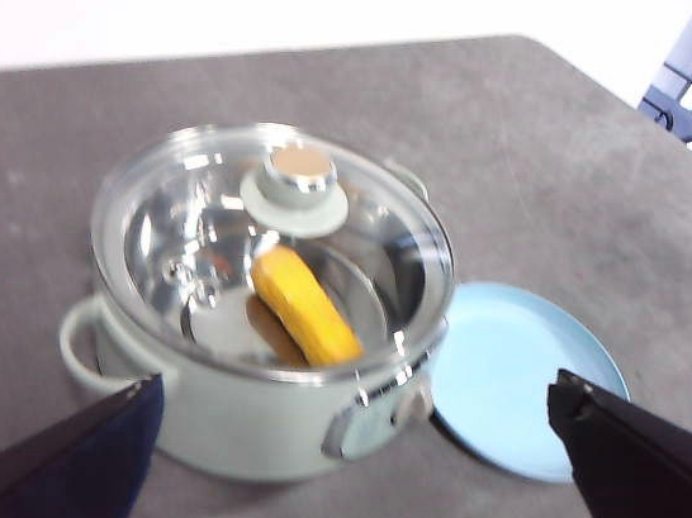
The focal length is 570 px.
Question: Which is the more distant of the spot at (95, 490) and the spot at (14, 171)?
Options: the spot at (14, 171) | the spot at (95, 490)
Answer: the spot at (14, 171)

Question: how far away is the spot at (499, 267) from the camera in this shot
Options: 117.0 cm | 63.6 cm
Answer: 63.6 cm

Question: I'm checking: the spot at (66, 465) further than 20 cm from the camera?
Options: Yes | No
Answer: No

